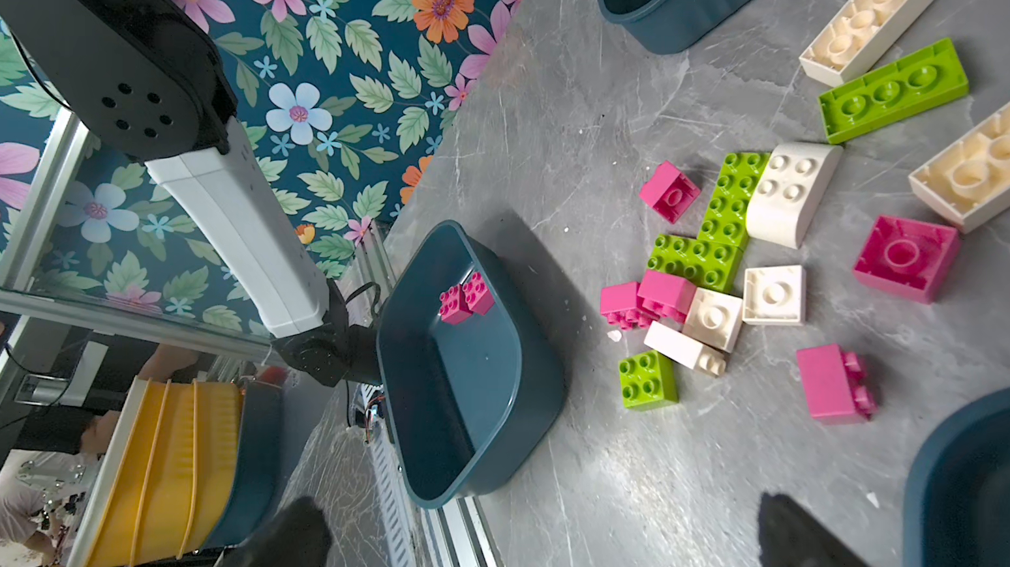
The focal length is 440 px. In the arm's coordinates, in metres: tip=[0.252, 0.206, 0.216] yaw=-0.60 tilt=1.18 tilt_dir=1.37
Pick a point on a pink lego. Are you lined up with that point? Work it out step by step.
Pink lego: pixel (910, 249)
Spot straight below the gripper: (806, 534)
Offset right in the picture ≈ 0.087 m
Offset up in the picture ≈ 0.113 m
Picture right, in the arm's axes = (cos(yaw), sin(yaw)) = (cos(-0.60), sin(-0.60)) = (0.825, -0.565)
Picture up, in the arm's axes = (-sin(yaw), cos(yaw)) = (0.565, 0.825)
Move = offset right × picture right + offset up × picture up = 0.087 × (0.825, -0.565) + 0.113 × (0.565, 0.825) = (0.136, 0.044) m
New position = tip + move = (0.252, 0.206) + (0.136, 0.044) = (0.388, 0.250) m
Length of the move = √(0.136² + 0.044²) = 0.143 m
Lined up (within 0.02 m)? 0.143 ≥ 0.02, so no
